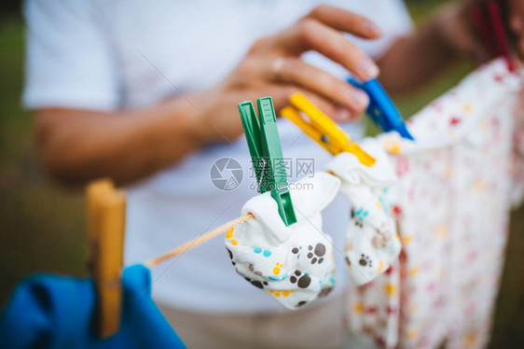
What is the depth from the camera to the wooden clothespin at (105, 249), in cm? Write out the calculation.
Opposite edges: (104, 178), (111, 335)
Actual size parallel to the image plane ≈ 12.9 cm
Size in pixels = √((111 − 104)² + (335 − 178)²) = 157 px
Focal length ≈ 350 px
Distance from the camera = focal length × actual size ÷ size in pixels = 350 × 12.9 ÷ 157 = 28.8 cm
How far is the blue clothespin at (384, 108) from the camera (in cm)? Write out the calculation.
Opposite edges: (347, 79), (413, 139)
Actual size parallel to the image plane ≈ 9.1 cm
Size in pixels = √((413 − 347)² + (139 − 79)²) = 89 px
Distance from the camera = focal length × actual size ÷ size in pixels = 350 × 9.1 ÷ 89 = 35.8 cm
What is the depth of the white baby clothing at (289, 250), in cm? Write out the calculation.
Opposite edges: (291, 183), (291, 310)
Actual size parallel to the image plane ≈ 10.3 cm
Size in pixels = 310 − 183 = 127 px
Distance from the camera = focal length × actual size ÷ size in pixels = 350 × 10.3 ÷ 127 = 28.4 cm
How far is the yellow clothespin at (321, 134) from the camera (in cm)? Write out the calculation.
Opposite edges: (288, 99), (373, 164)
Actual size parallel to the image plane ≈ 9.7 cm
Size in pixels = √((373 − 288)² + (164 − 99)²) = 107 px
Distance from the camera = focal length × actual size ÷ size in pixels = 350 × 9.7 ÷ 107 = 31.7 cm
